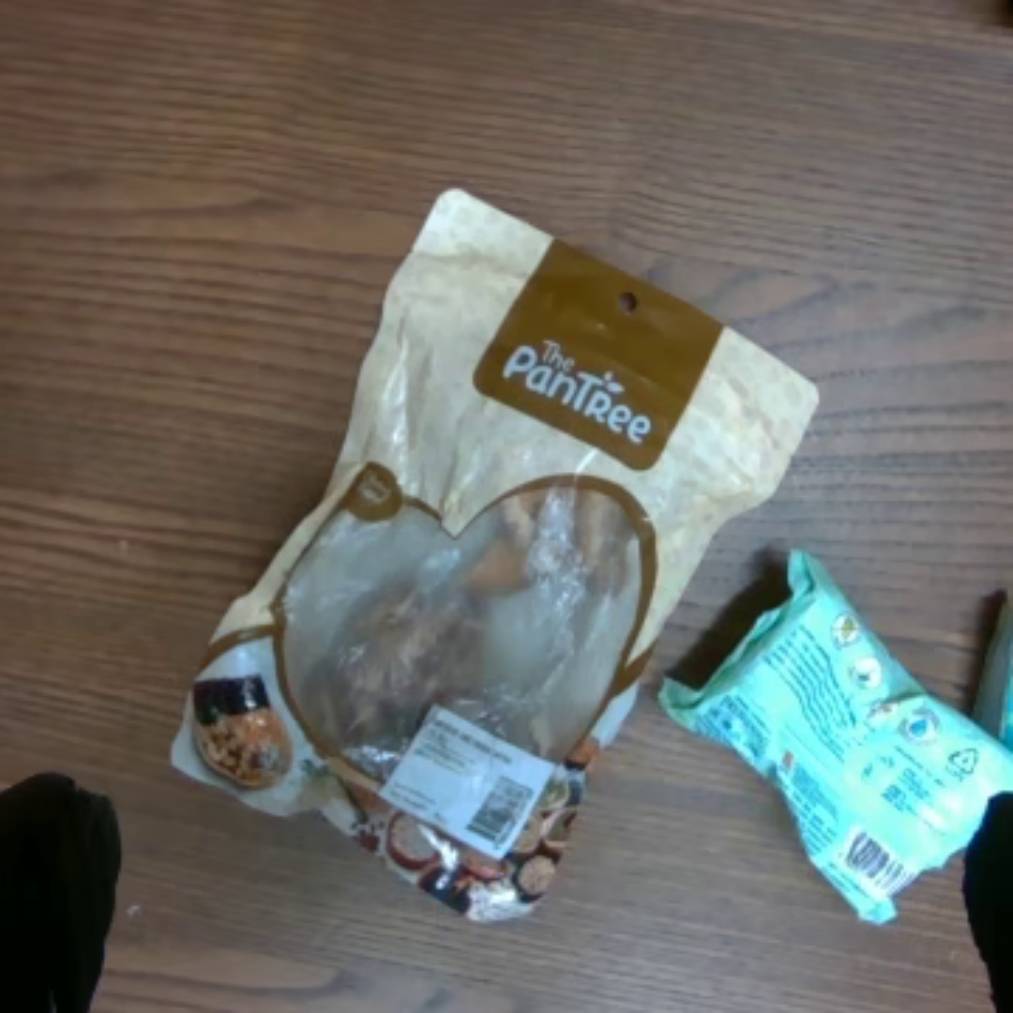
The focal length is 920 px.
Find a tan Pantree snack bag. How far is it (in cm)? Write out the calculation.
Pixel: (575, 426)
Opposite edges: (355, 836), (637, 279)
Size in pixels = √((637 - 355)² + (836 - 279)²) = 624 px
Physical size ≈ 21.7 cm
Depth = focal length · physical size / size in pixels = 920 · 21.7 / 624 = 32.0 cm
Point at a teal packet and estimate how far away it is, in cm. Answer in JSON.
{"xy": [887, 772], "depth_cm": 31.3}
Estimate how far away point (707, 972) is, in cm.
34.0
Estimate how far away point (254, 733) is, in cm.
30.8
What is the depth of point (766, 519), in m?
0.336
